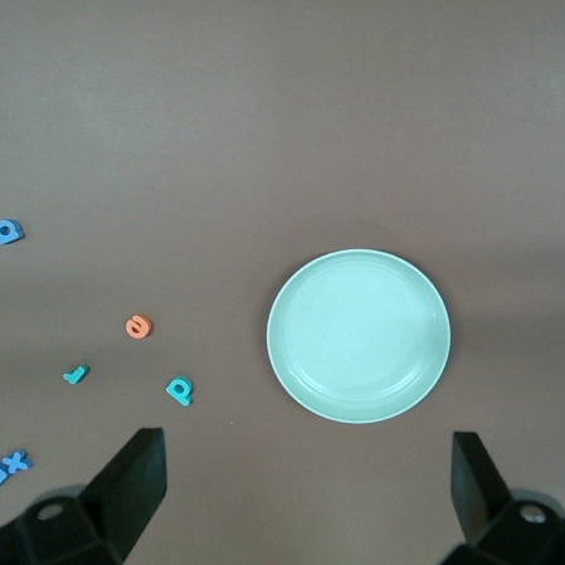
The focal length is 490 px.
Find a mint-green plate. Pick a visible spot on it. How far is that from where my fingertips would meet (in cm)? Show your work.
Where the fingertips would meet: at (313, 442), depth ≈ 16.4 cm
Mint-green plate: at (358, 326), depth ≈ 54.6 cm
Ahead = object depth − fingertip depth = 54.6 − 16.4 = 38.2 cm
Right of the fingertips ≈ 2.5 cm
Down from the fingertips ≈ 0.9 cm
Straight-line distance = √(ahead² + right² + down²) = √(38.2² + 2.5² + 0.9²) = 38.3 cm
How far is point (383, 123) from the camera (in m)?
0.507
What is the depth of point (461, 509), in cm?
13.8
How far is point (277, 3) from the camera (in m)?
0.485
